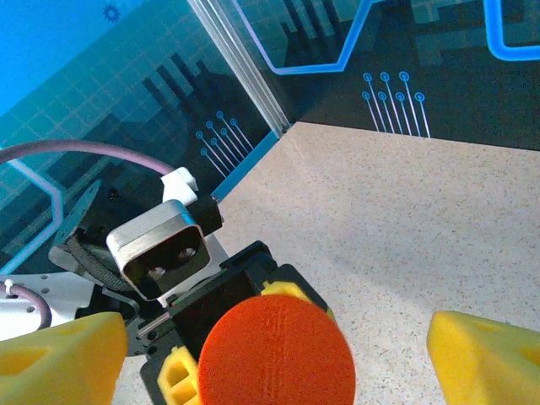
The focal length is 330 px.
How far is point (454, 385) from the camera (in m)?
0.08
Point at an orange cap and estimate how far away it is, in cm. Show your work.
Location: (274, 350)
Edge pixels: (202, 350), (348, 350)
Size in pixels = 348 - 202 = 146 px
True size ~ 4.6 cm
Distance from the camera = focal length * true size / size in pixels = 330 * 4.6 / 146 = 10.4 cm
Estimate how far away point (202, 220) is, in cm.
18.1
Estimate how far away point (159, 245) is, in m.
0.16
